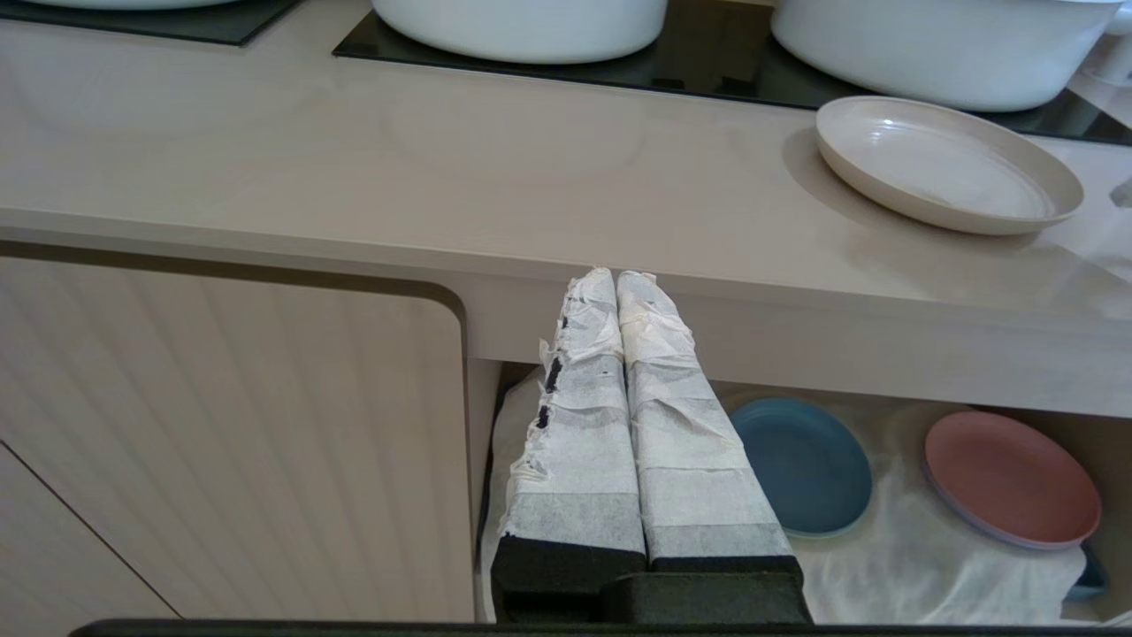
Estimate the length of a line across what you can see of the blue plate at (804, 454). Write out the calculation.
True size ≈ 18.3 cm
Edges: (777, 398), (842, 529)
Size in pixels = √((842 − 777)² + (529 − 398)²) = 146 px
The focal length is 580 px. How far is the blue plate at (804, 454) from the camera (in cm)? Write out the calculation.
Distance = focal length × true size / size in pixels = 580 × 18.3 / 146 = 72.7 cm
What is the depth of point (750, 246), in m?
0.378
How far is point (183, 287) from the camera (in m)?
0.359
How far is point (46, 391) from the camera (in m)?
0.430
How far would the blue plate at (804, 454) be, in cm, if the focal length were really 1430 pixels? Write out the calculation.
Distance = focal length × true size / size in pixels = 1430 × 18.3 / 146 = 179.2 cm
